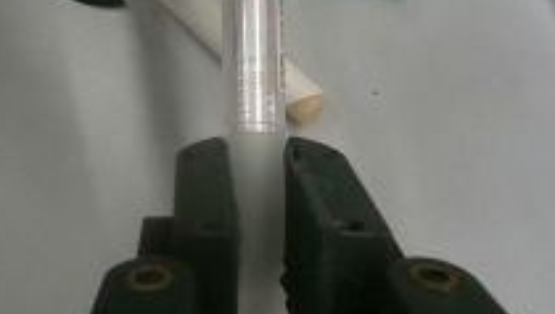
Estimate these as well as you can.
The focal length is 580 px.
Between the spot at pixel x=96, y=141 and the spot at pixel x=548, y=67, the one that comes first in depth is the spot at pixel x=96, y=141.
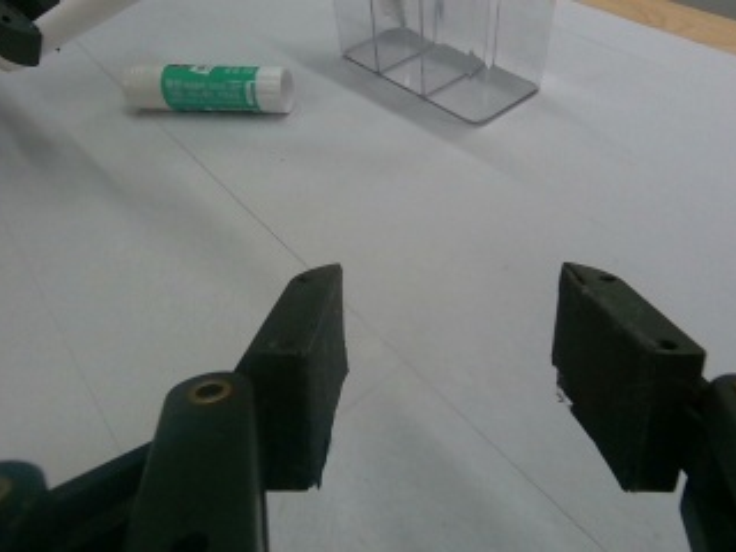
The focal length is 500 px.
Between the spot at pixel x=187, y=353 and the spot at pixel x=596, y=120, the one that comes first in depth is the spot at pixel x=187, y=353.
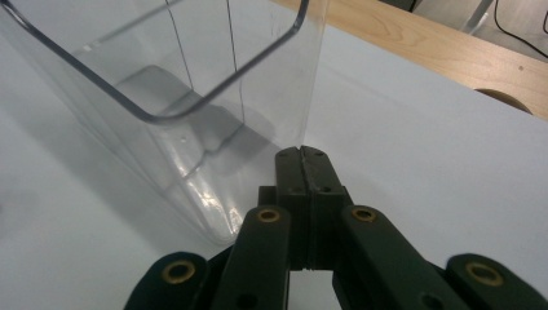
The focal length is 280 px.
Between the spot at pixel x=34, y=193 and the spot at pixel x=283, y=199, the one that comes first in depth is the spot at pixel x=283, y=199.
